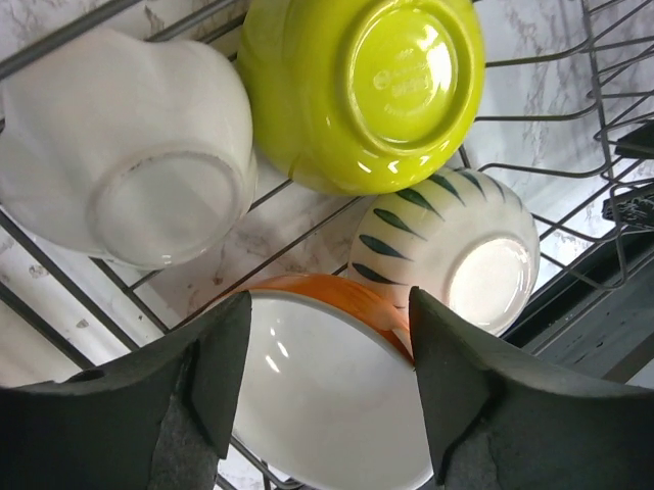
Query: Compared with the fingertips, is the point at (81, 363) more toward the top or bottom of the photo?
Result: bottom
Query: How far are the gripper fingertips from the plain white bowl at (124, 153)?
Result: 0.084m
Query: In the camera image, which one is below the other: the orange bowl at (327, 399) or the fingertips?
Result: the orange bowl at (327, 399)
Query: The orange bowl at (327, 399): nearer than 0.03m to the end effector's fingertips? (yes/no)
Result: no
